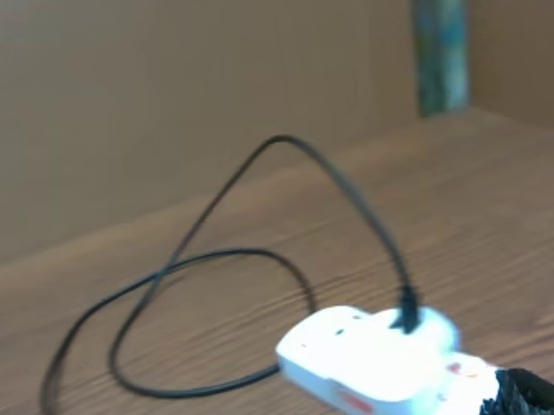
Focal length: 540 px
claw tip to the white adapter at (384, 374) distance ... 20.4 centimetres
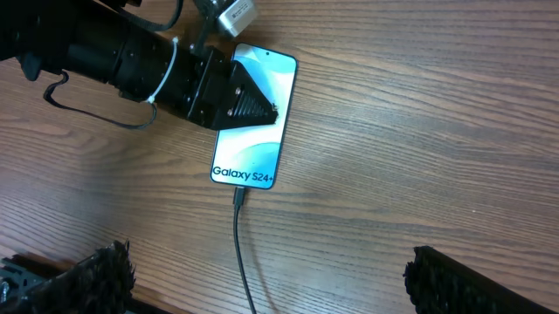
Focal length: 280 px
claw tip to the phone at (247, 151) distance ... 24.4 centimetres
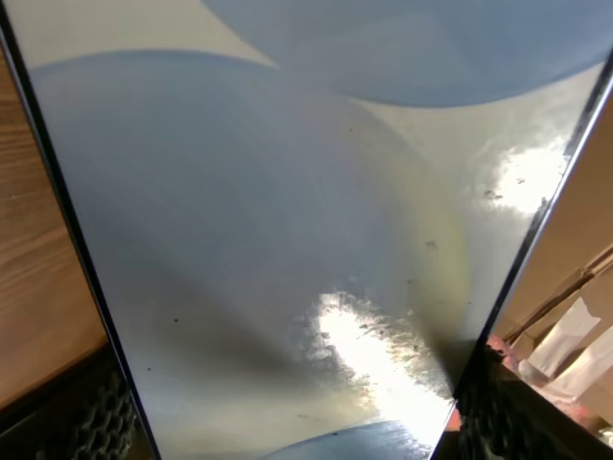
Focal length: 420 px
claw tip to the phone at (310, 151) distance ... 5.6 centimetres
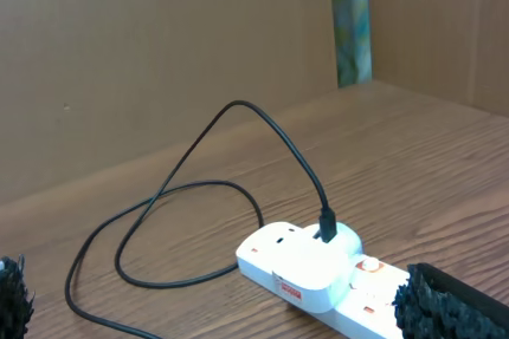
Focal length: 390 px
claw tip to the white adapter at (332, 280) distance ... 19.9 centimetres
